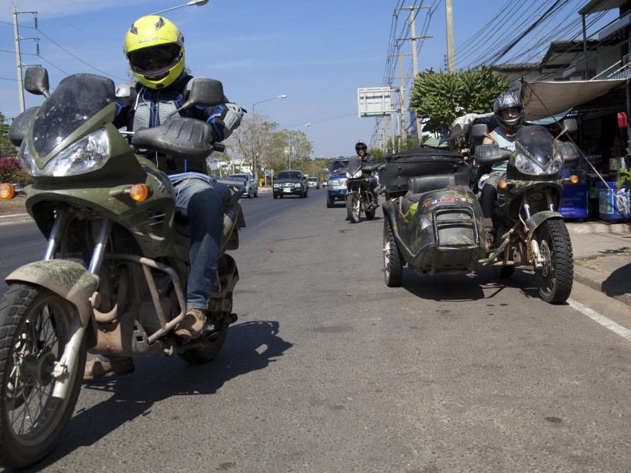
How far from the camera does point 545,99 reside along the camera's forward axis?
12.2m

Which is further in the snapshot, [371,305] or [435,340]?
[371,305]

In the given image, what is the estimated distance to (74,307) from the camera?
2.94 m

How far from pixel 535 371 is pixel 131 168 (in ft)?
8.97

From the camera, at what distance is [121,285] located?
10.9 ft

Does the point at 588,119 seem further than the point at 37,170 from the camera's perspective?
Yes

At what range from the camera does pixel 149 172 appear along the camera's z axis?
10.9 ft

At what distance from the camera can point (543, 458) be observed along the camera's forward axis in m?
2.84

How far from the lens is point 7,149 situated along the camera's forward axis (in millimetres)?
63600

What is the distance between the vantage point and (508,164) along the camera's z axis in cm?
645

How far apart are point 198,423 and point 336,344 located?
175 cm

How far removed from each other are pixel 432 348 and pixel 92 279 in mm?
2661

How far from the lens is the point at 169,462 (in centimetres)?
292

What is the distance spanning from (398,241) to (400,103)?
51.9 m

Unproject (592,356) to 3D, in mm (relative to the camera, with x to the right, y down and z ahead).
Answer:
(1869, 810, 4347)

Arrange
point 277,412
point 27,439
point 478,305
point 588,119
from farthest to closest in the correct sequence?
point 588,119 > point 478,305 > point 277,412 > point 27,439

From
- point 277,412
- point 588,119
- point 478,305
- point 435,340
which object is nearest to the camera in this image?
point 277,412

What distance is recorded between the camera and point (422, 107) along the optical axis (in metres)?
16.0

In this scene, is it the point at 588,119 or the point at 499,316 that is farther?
the point at 588,119

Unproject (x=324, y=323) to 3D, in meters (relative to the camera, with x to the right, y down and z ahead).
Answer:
(0.08, 0.77, 5.68)

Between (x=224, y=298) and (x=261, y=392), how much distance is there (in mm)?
671

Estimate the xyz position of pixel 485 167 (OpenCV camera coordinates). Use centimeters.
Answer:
(198, -80, 749)

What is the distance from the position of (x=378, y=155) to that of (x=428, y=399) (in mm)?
56519
